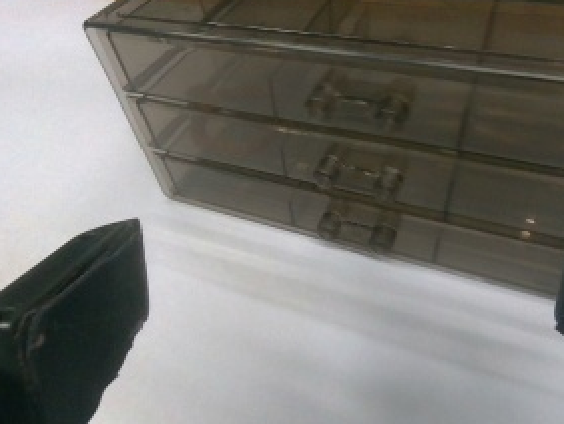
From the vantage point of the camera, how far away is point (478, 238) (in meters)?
0.17

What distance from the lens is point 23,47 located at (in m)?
0.41

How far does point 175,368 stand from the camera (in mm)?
188

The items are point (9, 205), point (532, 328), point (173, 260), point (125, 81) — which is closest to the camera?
point (532, 328)

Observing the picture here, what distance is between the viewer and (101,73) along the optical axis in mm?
361

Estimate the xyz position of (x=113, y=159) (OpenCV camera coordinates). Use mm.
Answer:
(-108, -34, 287)

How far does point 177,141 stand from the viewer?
21.5 cm

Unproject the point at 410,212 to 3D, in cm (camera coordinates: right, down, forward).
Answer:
(5.4, 0.0, 18.0)

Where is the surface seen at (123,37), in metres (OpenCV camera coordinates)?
(-0.063, -0.070, 0.178)

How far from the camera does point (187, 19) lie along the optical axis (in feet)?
0.71

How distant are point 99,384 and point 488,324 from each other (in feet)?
0.52

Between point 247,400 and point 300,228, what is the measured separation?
0.278ft

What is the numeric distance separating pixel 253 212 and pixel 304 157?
55 mm

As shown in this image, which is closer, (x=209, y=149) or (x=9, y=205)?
(x=209, y=149)

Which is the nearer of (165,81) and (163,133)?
(165,81)

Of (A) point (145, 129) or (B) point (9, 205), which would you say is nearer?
(A) point (145, 129)

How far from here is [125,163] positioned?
283 mm

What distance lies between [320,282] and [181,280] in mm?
68

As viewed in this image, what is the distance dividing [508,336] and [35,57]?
426 mm

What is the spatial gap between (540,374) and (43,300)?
6.93 inches

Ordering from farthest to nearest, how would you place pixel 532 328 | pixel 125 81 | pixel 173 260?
1. pixel 173 260
2. pixel 125 81
3. pixel 532 328

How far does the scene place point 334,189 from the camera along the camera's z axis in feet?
0.62

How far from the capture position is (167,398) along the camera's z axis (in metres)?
0.18
